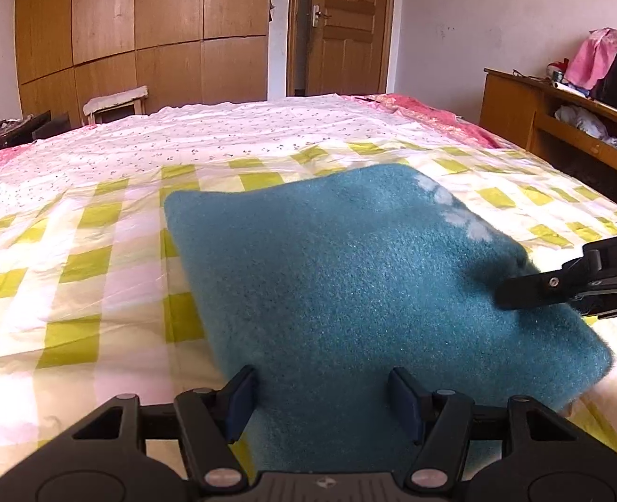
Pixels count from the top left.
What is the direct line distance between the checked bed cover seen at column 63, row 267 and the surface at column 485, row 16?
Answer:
258.4 cm
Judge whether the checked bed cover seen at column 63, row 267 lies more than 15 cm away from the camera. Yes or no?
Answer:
Yes
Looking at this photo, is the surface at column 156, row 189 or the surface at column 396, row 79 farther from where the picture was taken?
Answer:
The surface at column 396, row 79
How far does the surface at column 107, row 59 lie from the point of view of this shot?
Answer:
165.0 cm
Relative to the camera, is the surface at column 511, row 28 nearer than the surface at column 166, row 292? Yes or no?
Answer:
No
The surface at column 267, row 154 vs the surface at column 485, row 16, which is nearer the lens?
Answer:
The surface at column 267, row 154
